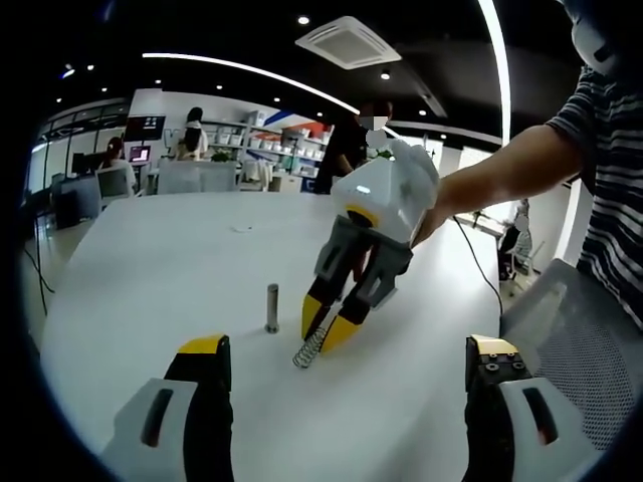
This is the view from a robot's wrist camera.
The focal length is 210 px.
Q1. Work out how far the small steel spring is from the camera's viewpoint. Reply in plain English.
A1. From the viewpoint of this photo, the small steel spring is 0.189 m away.

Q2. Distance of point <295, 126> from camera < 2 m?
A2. No

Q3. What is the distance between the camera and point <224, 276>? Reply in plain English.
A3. Point <224, 276> lies at roughly 0.291 m from the camera.

